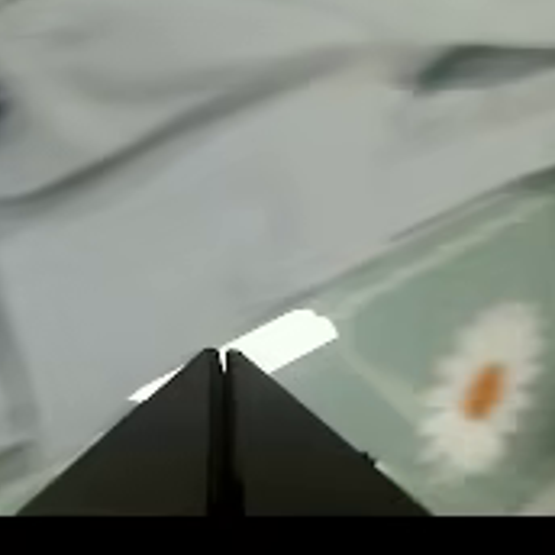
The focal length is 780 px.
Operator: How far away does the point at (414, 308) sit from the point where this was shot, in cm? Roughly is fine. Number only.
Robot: 39
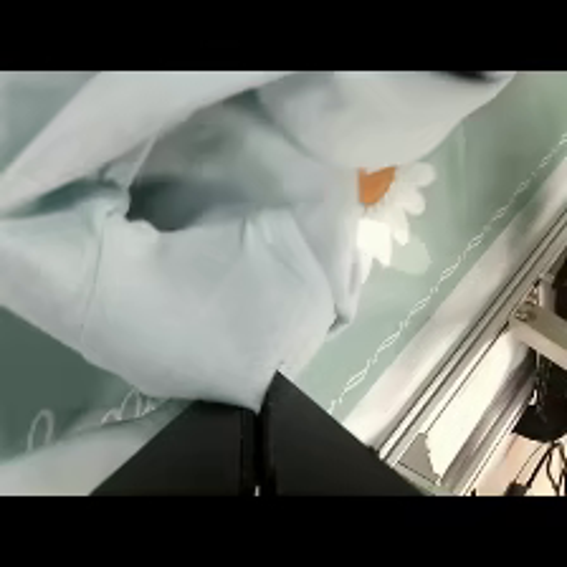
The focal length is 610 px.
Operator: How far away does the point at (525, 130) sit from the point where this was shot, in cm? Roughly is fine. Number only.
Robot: 40
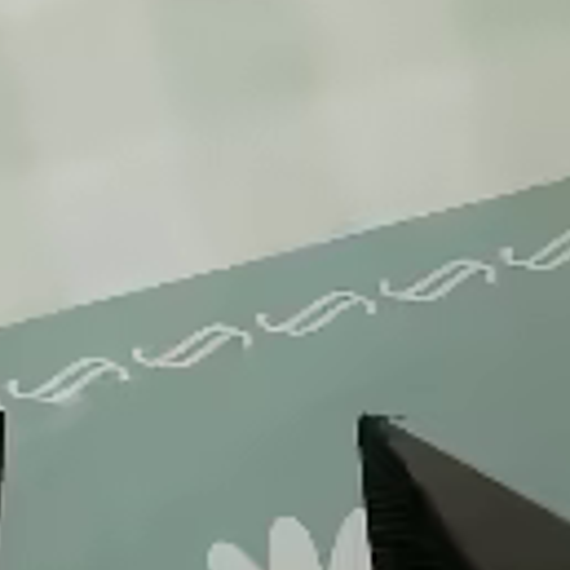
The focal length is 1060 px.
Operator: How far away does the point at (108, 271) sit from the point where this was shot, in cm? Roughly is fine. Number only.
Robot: 27
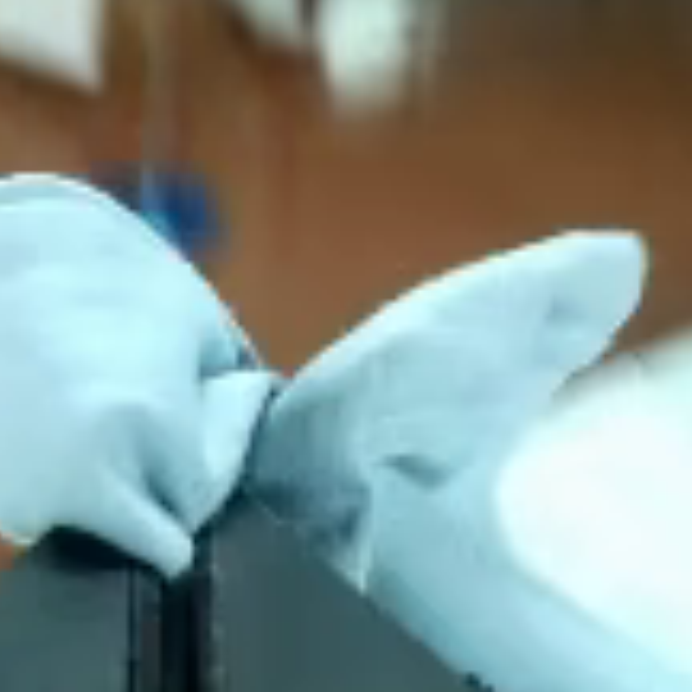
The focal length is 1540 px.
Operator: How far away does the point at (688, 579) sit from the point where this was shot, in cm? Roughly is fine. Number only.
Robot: 86
